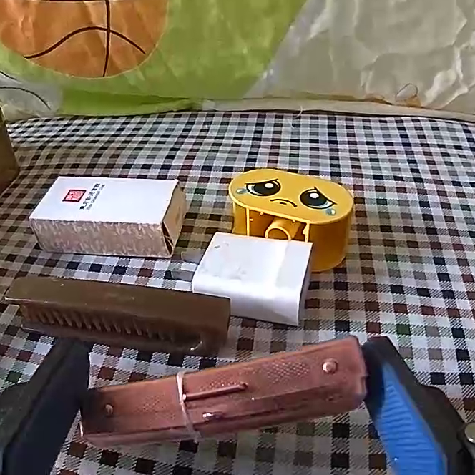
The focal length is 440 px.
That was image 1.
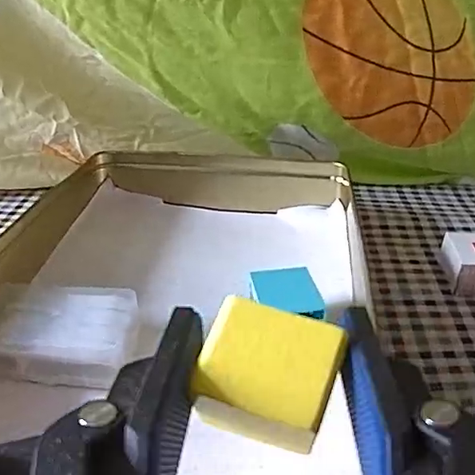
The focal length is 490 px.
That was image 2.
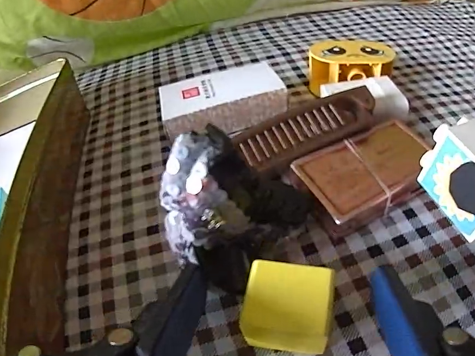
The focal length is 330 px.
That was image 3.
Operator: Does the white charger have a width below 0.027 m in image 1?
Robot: no
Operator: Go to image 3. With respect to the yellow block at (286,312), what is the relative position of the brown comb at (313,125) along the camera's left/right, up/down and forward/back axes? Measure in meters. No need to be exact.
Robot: 0.01 m right, 0.07 m up, 0.07 m forward
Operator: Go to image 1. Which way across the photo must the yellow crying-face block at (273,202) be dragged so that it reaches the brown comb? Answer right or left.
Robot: left
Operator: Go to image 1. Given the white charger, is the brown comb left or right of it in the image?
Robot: left
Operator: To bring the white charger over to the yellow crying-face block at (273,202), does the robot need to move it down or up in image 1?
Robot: up
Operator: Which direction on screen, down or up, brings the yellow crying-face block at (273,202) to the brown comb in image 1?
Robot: down
